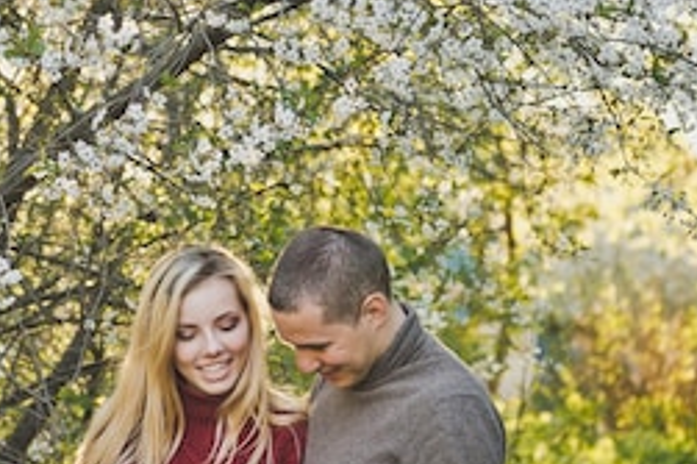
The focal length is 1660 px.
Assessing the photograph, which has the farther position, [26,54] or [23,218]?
[23,218]

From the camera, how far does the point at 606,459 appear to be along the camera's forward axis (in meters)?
11.1

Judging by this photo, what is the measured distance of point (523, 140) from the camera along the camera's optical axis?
4.22 meters

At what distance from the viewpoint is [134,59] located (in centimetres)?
441

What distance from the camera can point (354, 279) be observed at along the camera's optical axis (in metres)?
2.92

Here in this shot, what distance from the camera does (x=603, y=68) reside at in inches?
153

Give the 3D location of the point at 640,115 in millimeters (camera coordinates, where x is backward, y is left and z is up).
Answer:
(-4229, -738, 295)

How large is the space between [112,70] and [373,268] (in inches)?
68.5

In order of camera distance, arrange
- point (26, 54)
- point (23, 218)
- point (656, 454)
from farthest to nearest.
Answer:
point (656, 454), point (23, 218), point (26, 54)

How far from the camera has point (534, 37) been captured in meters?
3.98

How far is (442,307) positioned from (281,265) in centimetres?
239

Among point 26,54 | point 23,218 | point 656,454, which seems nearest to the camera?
point 26,54

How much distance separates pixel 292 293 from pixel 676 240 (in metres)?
12.8

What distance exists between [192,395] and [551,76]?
5.82 ft

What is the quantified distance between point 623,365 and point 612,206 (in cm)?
224

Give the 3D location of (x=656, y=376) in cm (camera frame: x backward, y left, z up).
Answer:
(-1417, -262, -123)

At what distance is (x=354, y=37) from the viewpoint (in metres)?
4.04

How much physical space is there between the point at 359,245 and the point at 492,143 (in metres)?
2.16

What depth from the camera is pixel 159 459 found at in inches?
118

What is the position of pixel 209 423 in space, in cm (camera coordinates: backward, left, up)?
(-304, 26, -35)

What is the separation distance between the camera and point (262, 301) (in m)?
3.14
